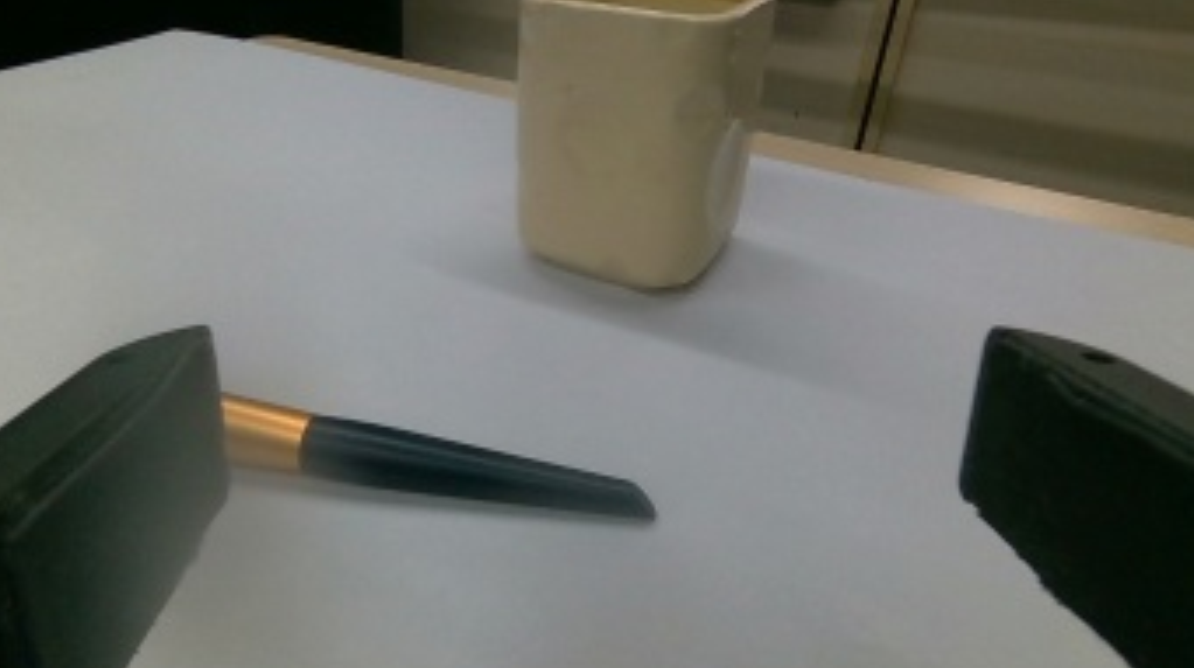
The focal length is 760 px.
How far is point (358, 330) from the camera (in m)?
0.28
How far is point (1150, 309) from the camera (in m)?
0.30
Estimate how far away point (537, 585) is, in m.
0.19
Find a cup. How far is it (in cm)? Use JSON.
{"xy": [642, 127], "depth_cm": 26.5}
